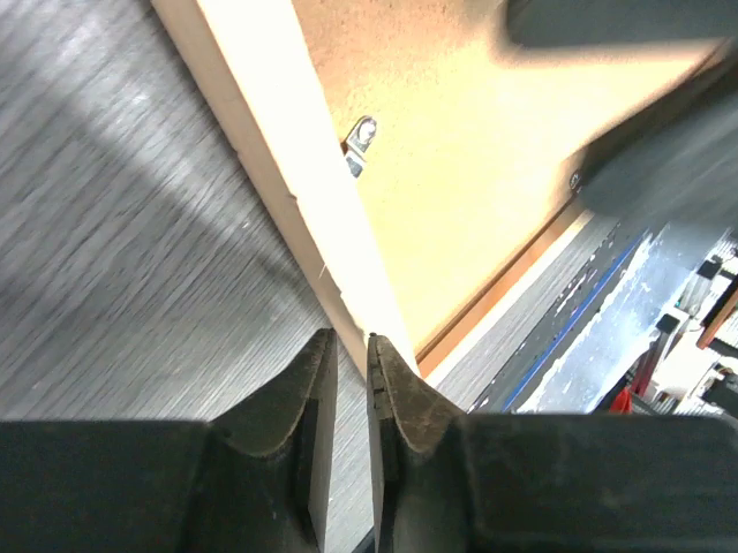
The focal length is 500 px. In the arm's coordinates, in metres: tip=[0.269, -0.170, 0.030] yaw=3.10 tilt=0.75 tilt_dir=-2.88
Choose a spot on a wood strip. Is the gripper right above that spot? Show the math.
Wood strip: pixel (243, 52)
Going straight down, the gripper lands at: (311, 308)
Error right in the picture ≈ -0.027 m
Error up in the picture ≈ 0.087 m
Picture right, in the arm's axes = (cos(yaw), sin(yaw)) = (cos(3.10), sin(3.10)) = (-0.999, 0.042)
Picture up, in the arm's axes = (-sin(yaw), cos(yaw)) = (-0.042, -0.999)
Move = error right × picture right + error up × picture up = -0.027 × (-0.999, 0.042) + 0.087 × (-0.042, -0.999) = (0.023, -0.088) m
Target = tip + move = (0.269, -0.170) + (0.023, -0.088) = (0.292, -0.258) m
Length of the move = √(0.023² + (-0.088)²) = 0.091 m
Lined up (within 0.02 m)? 0.091 ≥ 0.02, so no
